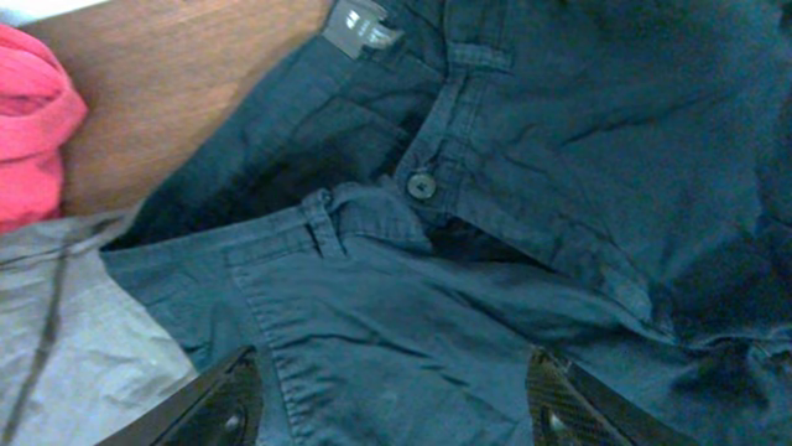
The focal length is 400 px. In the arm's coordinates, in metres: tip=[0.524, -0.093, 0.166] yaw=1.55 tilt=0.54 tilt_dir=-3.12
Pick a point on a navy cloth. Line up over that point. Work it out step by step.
Navy cloth: pixel (584, 115)
Spot straight below the gripper: (400, 300)
Error right in the picture: about 0.120 m
Error up in the picture: about 0.120 m
Picture right, in the arm's axes = (cos(yaw), sin(yaw)) = (cos(1.55), sin(1.55)) = (0.021, 1.000)
Picture up, in the arm's axes = (-sin(yaw), cos(yaw)) = (-1.000, 0.021)
Move = error right * picture right + error up * picture up = 0.120 * (0.021, 1.000) + 0.120 * (-1.000, 0.021) = (-0.117, 0.123) m
Target = tip + move = (0.524, -0.093) + (-0.117, 0.123) = (0.407, 0.030) m
Distance to move = sqrt((-0.117)^2 + 0.123^2) = 0.170 m
Lined up already (within 0.02 m)? 0.170 >= 0.02, so no
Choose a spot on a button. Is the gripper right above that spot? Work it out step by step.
Button: pixel (422, 185)
Spot straight below the gripper: (400, 300)
Error right in the picture: about 0.013 m
Error up in the picture: about 0.071 m
Picture right, in the arm's axes = (cos(yaw), sin(yaw)) = (cos(1.55), sin(1.55)) = (0.021, 1.000)
Picture up, in the arm's axes = (-sin(yaw), cos(yaw)) = (-1.000, 0.021)
Move = error right * picture right + error up * picture up = 0.013 * (0.021, 1.000) + 0.071 * (-1.000, 0.021) = (-0.071, 0.014) m
Target = tip + move = (0.524, -0.093) + (-0.071, 0.014) = (0.453, -0.079) m
Distance to move = sqrt((-0.071)^2 + 0.014^2) = 0.072 m
Lined up (within 0.02 m)? 0.072 >= 0.02, so no
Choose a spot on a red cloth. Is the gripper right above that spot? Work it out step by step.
Red cloth: pixel (42, 105)
Spot straight below the gripper: (400, 300)
Error right in the picture: about -0.230 m
Error up in the picture: about 0.119 m
Picture right, in the arm's axes = (cos(yaw), sin(yaw)) = (cos(1.55), sin(1.55)) = (0.021, 1.000)
Picture up, in the arm's axes = (-sin(yaw), cos(yaw)) = (-1.000, 0.021)
Move = error right * picture right + error up * picture up = -0.230 * (0.021, 1.000) + 0.119 * (-1.000, 0.021) = (-0.124, -0.228) m
Target = tip + move = (0.524, -0.093) + (-0.124, -0.228) = (0.400, -0.321) m
Distance to move = sqrt((-0.124)^2 + (-0.228)^2) = 0.260 m
Lined up (within 0.02 m)? 0.260 >= 0.02, so no
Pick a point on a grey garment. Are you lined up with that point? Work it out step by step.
Grey garment: pixel (94, 363)
Spot straight below the gripper: (400, 300)
Error right in the picture: about -0.172 m
Error up in the picture: about -0.036 m
Picture right, in the arm's axes = (cos(yaw), sin(yaw)) = (cos(1.55), sin(1.55)) = (0.021, 1.000)
Picture up, in the arm's axes = (-sin(yaw), cos(yaw)) = (-1.000, 0.021)
Move = error right * picture right + error up * picture up = -0.172 * (0.021, 1.000) + (-0.036) * (-1.000, 0.021) = (0.032, -0.173) m
Target = tip + move = (0.524, -0.093) + (0.032, -0.173) = (0.556, -0.266) m
Distance to move = sqrt(0.032^2 + (-0.173)^2) = 0.176 m
Lined up (within 0.02 m)? 0.176 >= 0.02, so no
